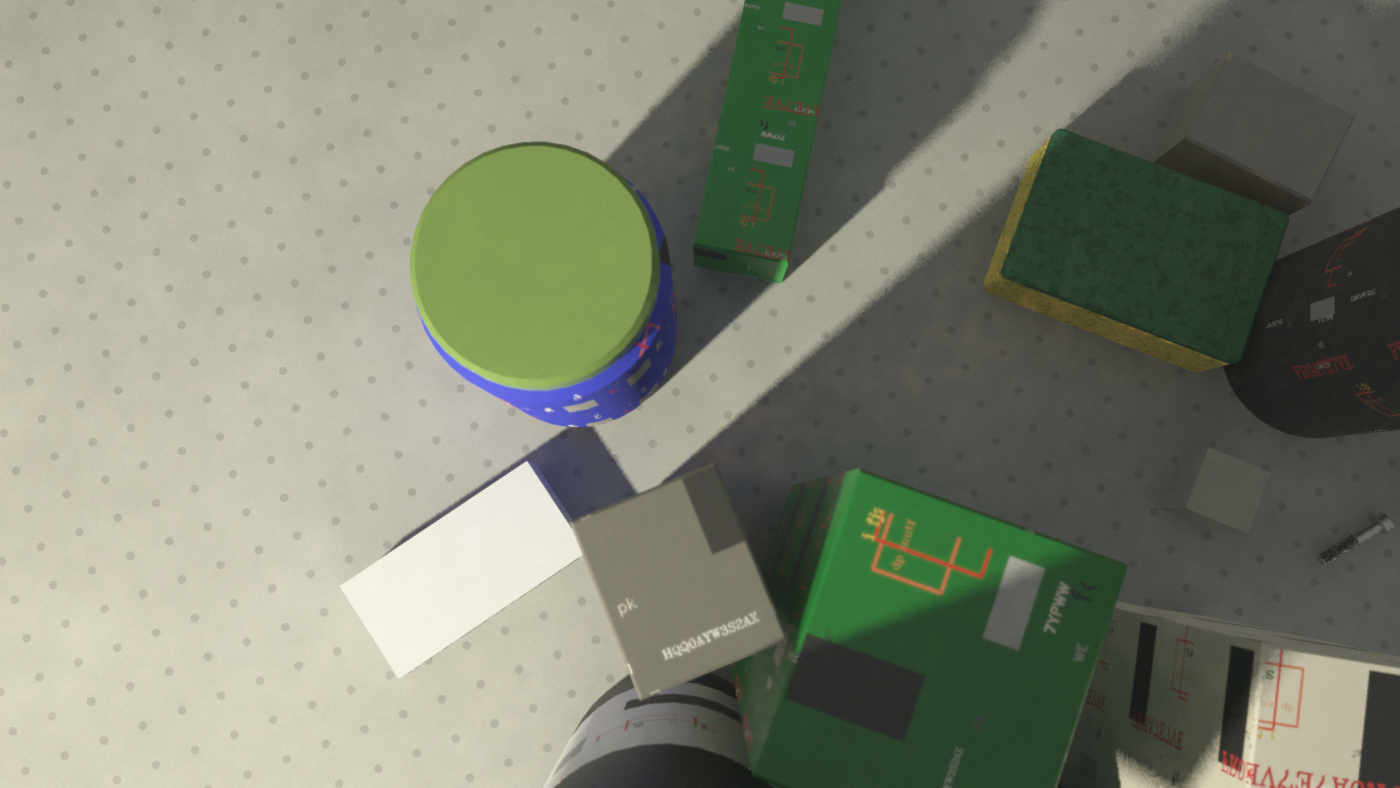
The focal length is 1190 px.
How wide must the gripper open to fit around the box @ (678, 581)? Tell me briefly.
About 0.037 m across.
how wide would u say the block @ (464, 568) is
Tell me briefly.
Around 0.042 m across.
What depth does the camera see the bolt @ (1357, 538) at? Tell me briefly.
Looks like 0.474 m.
Okay, and how long is the block @ (464, 568)? Tell me briefly.
Somewhere around 0.087 m.
How far back from the lens is the block @ (464, 568)? Tell me briefly.
Looks like 0.456 m.
